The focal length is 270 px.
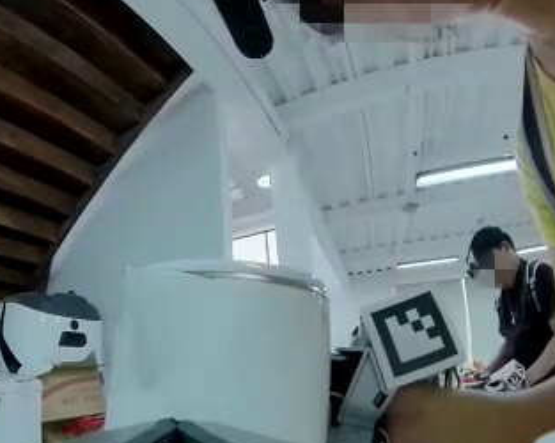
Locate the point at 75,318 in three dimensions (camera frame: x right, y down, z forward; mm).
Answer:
(-985, 459, 1009)

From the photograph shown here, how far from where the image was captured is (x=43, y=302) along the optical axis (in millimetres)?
922

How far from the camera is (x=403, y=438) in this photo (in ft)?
0.588

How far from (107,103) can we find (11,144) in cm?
64.5

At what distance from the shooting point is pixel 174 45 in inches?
53.66

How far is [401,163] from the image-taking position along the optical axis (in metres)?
3.110

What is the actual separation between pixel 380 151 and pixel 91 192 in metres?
2.700

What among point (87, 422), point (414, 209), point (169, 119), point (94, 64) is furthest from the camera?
point (414, 209)

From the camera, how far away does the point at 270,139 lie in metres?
2.193

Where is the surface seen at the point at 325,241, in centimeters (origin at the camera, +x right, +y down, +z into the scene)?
(71.8, 29.2, 423.0)

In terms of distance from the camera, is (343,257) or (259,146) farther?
(343,257)

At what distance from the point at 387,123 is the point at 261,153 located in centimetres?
119.0

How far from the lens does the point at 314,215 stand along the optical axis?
3.418m

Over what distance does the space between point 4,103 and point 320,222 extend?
3.384 meters

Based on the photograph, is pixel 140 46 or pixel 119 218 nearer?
pixel 140 46

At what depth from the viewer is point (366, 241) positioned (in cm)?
506.4

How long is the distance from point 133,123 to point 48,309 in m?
1.318

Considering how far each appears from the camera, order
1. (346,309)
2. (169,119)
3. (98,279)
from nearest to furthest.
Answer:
(98,279) → (169,119) → (346,309)

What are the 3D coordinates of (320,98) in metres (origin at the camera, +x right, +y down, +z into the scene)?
(0.349, -0.921, 2.116)

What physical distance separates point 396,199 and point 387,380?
3.792 m

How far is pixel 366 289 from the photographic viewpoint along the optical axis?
20.350 ft

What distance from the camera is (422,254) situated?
17.129 feet

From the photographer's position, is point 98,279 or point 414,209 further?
point 414,209
